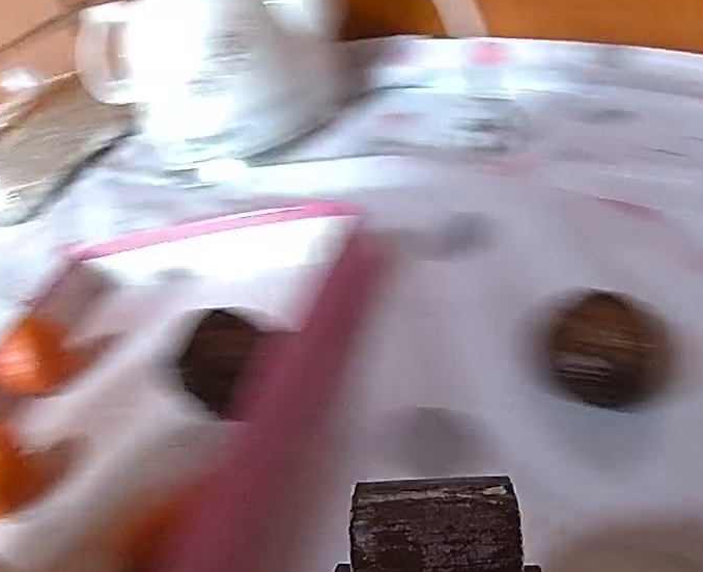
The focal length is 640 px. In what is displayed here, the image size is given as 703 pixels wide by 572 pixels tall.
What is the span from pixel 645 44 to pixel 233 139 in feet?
0.964

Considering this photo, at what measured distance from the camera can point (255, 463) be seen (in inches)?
7.76

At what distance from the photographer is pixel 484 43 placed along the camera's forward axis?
43.1cm

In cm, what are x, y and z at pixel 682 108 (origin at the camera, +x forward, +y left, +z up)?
(35.0, -19.9, 11.9)

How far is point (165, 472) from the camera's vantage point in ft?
0.736

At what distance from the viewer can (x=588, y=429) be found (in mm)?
189

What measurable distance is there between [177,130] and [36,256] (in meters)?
0.159

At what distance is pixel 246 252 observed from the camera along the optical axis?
1.050 ft

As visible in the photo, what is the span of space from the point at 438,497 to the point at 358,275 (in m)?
0.187

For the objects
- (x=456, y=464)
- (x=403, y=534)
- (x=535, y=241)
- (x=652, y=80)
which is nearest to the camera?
(x=403, y=534)

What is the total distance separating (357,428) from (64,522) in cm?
12.3

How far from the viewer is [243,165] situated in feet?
1.496

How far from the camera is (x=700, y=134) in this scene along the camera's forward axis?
319mm

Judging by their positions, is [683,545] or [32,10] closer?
[683,545]

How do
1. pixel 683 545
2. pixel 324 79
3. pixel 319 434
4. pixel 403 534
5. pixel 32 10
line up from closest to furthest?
pixel 403 534 < pixel 683 545 < pixel 319 434 < pixel 324 79 < pixel 32 10

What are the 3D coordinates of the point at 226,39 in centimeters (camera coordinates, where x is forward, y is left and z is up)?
(40.5, 8.6, 16.7)

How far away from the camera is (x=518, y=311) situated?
238 millimetres

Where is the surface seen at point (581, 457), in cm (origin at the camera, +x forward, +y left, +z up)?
(18.1, -7.0, -5.1)

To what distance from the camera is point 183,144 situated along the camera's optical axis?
0.458m

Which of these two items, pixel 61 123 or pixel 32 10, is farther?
pixel 32 10

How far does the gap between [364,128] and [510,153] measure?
0.408 feet

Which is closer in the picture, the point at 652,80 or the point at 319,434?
the point at 319,434

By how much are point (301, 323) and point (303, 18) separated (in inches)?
10.98
